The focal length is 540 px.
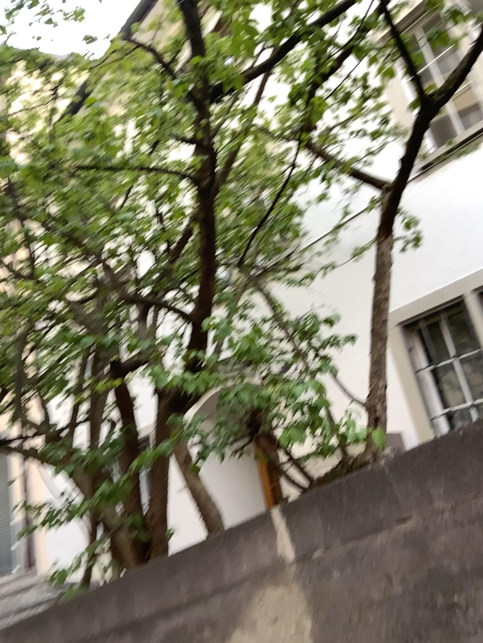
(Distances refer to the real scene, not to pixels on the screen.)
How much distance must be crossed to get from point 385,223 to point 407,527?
3.87ft

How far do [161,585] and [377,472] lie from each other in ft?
2.64

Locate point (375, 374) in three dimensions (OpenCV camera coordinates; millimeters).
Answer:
(469, 193, 1906)

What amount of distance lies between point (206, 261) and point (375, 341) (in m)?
0.71

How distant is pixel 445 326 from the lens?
4586mm

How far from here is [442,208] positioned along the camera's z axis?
459 centimetres

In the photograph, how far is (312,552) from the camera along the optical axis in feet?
4.54

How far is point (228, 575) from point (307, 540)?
0.28 meters

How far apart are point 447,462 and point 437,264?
11.9 ft

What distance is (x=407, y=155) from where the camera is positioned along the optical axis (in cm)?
182

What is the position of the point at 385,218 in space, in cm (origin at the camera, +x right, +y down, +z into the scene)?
(54, -38, 204)

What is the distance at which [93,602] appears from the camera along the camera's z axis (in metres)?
1.84

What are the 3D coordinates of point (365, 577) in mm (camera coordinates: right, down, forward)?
(293, 618, 1289)

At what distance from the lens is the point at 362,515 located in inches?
52.2

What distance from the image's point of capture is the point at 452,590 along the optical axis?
1.17 m

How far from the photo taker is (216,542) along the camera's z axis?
156cm

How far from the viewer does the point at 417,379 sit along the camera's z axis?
479cm
